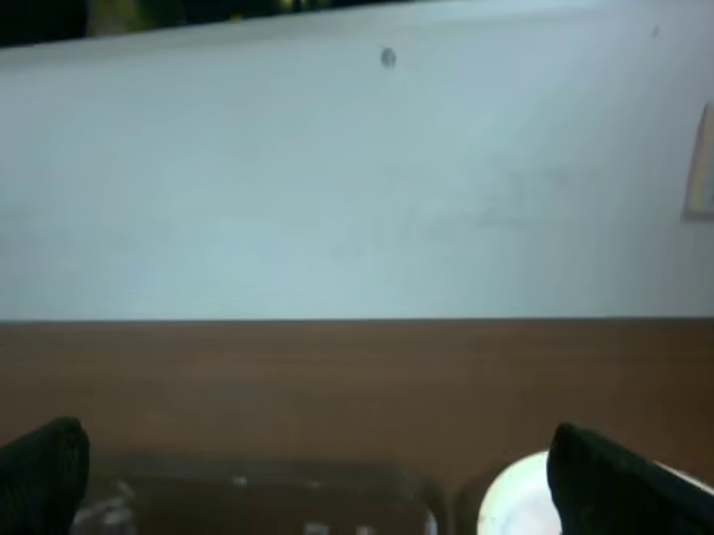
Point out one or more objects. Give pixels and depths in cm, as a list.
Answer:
- wall (289, 179): 63.8 cm

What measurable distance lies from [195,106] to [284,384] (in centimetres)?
37.1

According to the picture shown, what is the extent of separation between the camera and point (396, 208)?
0.647m

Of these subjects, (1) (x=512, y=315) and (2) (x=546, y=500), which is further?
(1) (x=512, y=315)

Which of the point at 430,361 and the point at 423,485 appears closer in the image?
the point at 423,485

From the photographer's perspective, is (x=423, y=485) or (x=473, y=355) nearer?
(x=423, y=485)

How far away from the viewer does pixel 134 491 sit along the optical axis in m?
0.399

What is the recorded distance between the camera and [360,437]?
18.39 inches

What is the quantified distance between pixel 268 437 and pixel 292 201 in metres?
0.313

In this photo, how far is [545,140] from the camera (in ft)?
1.995

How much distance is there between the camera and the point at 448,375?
0.563 meters

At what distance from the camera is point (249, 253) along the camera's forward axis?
67.6 centimetres

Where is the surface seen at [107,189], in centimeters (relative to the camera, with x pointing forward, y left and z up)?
(65.2, 35.2, 11.1)

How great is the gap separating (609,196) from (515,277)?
14.9 cm

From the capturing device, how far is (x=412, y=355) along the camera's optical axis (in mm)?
604

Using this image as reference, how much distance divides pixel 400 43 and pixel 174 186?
34.7 cm

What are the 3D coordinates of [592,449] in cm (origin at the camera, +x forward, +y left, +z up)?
(8.5, -4.0, -3.1)

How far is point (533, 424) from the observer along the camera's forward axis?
478mm
